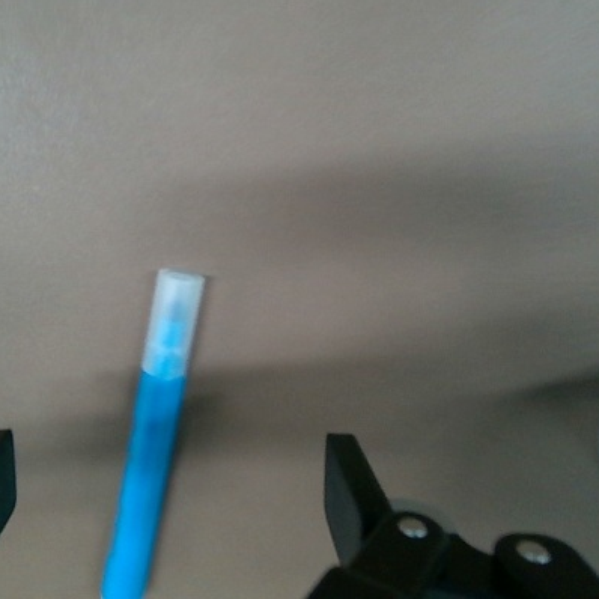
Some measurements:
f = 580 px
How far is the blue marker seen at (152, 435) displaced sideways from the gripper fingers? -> 1.1 centimeters left
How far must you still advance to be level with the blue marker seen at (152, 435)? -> 4.5 centimeters
